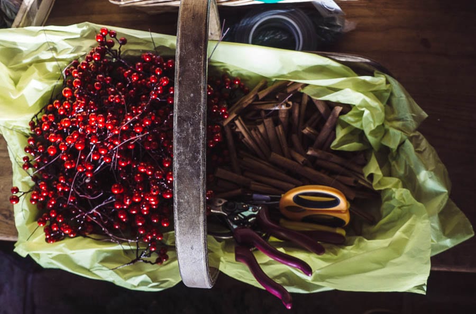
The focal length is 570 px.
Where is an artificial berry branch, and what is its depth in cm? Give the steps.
Position in the image: (113, 148)
Endpoints: (54, 241), (162, 57)
Size in the image = √((162 − 54)² + (241 − 57)²) = 213 px
True size ≈ 24.2 cm
Distance from the camera = focal length × true size / size in the image = 570 × 24.2 / 213 = 64.8 cm
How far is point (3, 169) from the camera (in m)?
0.733
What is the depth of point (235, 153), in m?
0.695
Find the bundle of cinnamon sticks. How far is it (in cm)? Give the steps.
Position in the image: (288, 146)
Endpoints: (223, 123), (377, 194)
Size in the image = √((377 − 223)² + (194 − 123)²) = 170 px
True size ≈ 20.7 cm
Distance from the camera = focal length × true size / size in the image = 570 × 20.7 / 170 = 69.4 cm
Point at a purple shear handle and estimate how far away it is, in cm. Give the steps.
Position in the image: (269, 250)
Endpoints: (234, 231), (311, 272)
Size in the image = √((311 − 234)² + (272 − 231)²) = 87 px
True size ≈ 9.3 cm
Distance from the camera = focal length × true size / size in the image = 570 × 9.3 / 87 = 60.9 cm
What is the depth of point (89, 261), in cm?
66.4
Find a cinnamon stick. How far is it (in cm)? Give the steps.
Position in the image: (310, 175)
Endpoints: (270, 157), (355, 195)
Size in the image = √((355 − 270)² + (195 − 157)²) = 93 px
True size ≈ 11.1 cm
Distance from the camera = focal length × true size / size in the image = 570 × 11.1 / 93 = 68.0 cm
